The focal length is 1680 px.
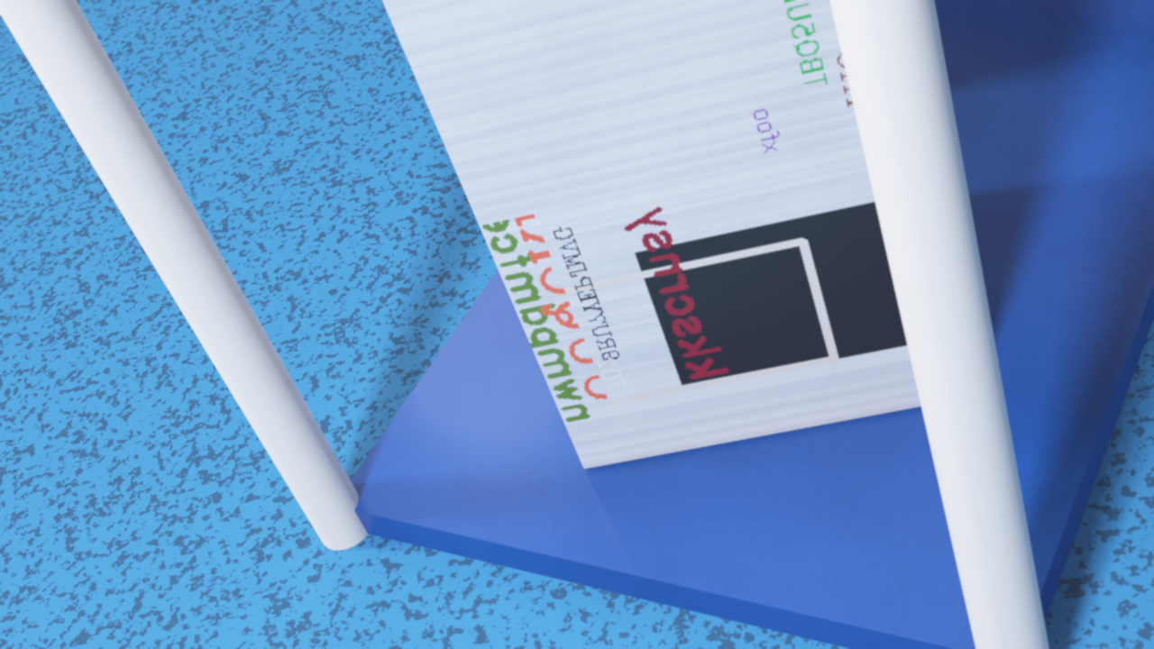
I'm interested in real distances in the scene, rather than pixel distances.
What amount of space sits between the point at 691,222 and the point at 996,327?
0.266 ft

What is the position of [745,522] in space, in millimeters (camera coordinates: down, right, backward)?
(39, 33, -333)

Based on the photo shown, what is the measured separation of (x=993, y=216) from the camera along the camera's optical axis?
0.376m

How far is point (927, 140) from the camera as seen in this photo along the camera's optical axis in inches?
8.28

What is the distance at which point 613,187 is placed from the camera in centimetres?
30.4

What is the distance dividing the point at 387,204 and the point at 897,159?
0.267m

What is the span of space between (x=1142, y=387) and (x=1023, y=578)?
0.086m

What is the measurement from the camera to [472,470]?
0.366 metres

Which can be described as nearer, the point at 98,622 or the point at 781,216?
the point at 781,216

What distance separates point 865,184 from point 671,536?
82 millimetres

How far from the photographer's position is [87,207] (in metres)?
0.507

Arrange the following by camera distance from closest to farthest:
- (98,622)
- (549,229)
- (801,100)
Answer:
(801,100), (549,229), (98,622)

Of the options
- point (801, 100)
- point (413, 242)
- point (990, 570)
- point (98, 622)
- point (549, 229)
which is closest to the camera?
point (990, 570)

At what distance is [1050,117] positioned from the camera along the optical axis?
0.395 m

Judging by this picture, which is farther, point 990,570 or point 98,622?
point 98,622

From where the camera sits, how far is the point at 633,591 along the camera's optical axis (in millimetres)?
337

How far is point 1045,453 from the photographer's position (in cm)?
32.4

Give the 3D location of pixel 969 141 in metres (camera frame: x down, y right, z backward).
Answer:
(-0.043, 0.093, -0.398)

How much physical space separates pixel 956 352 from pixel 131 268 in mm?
302

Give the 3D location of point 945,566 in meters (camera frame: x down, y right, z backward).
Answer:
(0.045, 0.068, -0.311)

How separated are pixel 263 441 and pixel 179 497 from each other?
60 mm

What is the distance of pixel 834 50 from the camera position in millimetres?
284
